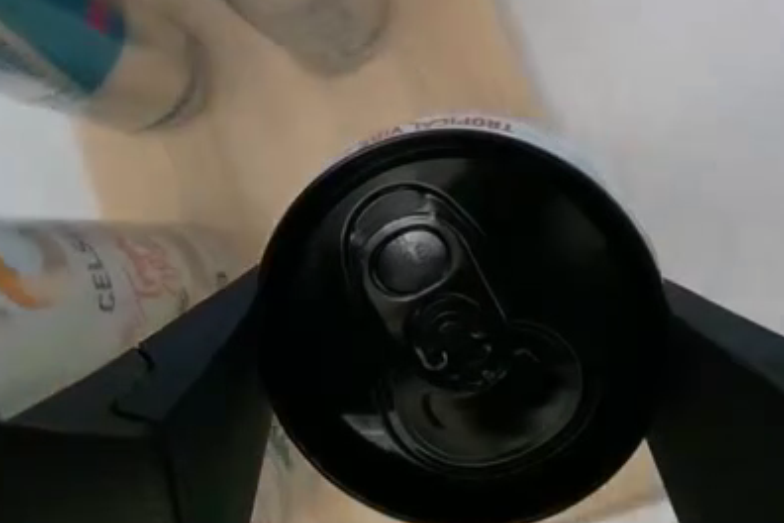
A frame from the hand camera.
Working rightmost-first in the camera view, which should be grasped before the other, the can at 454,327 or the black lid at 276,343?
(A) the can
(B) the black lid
A
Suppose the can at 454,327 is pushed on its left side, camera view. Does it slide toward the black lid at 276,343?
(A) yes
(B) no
B
